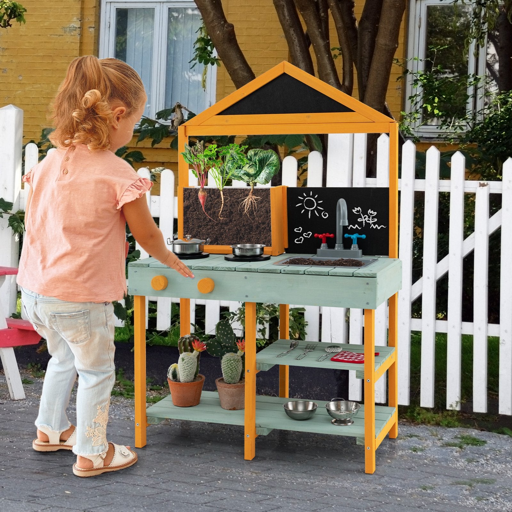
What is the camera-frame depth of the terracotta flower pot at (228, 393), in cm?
383.4
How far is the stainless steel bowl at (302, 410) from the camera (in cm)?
369.3
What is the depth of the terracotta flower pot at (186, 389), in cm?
387.7
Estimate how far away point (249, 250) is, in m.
3.627
